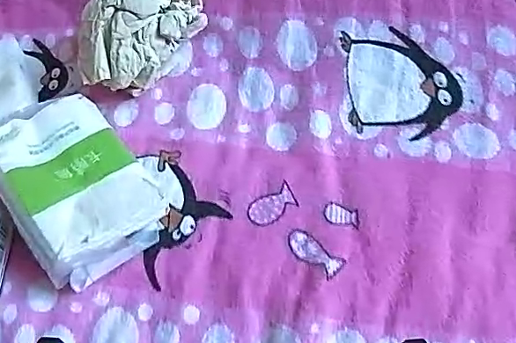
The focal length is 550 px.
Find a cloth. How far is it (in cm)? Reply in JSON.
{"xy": [132, 28], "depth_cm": 22.8}
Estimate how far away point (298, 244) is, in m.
0.203
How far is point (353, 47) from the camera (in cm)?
23.3
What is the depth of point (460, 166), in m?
0.205
